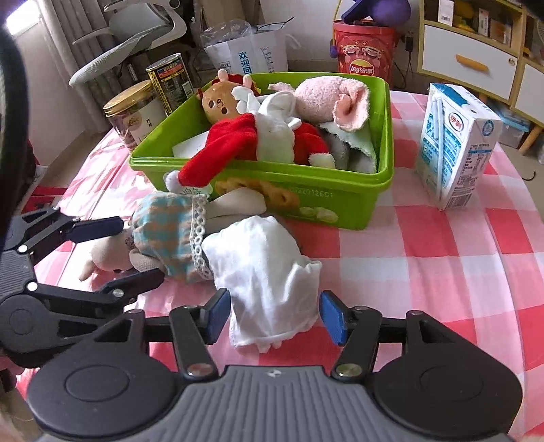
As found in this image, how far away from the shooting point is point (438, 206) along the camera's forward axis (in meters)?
0.205

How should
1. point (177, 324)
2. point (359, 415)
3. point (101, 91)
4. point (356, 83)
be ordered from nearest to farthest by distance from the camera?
point (359, 415)
point (177, 324)
point (356, 83)
point (101, 91)

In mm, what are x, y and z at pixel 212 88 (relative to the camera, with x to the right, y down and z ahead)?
(-77, -185, 274)

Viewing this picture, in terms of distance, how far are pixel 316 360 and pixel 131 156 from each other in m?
0.251

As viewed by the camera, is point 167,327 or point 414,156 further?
point 414,156

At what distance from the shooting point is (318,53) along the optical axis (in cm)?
102.6

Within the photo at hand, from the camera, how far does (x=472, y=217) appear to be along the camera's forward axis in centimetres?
19.3

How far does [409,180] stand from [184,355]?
0.254m

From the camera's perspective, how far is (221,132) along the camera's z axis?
18.0 cm

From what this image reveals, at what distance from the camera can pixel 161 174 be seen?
0.230 m

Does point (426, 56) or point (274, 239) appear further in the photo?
point (426, 56)

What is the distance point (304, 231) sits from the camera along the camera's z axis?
0.216m

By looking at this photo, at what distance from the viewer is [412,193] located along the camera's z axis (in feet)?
0.726

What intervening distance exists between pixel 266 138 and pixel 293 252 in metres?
0.099

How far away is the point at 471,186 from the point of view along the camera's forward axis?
17.7 centimetres

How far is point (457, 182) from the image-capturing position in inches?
6.79

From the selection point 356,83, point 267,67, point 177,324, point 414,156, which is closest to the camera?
point 177,324

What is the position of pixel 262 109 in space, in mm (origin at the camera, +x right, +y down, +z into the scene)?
(-12, -127, 234)

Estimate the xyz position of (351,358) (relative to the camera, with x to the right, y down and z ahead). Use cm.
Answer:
(2.1, 3.3, 6.1)

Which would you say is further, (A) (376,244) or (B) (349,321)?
(A) (376,244)

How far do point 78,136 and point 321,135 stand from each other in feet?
5.878

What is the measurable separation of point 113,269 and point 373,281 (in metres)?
0.232

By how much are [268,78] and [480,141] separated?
0.274 meters
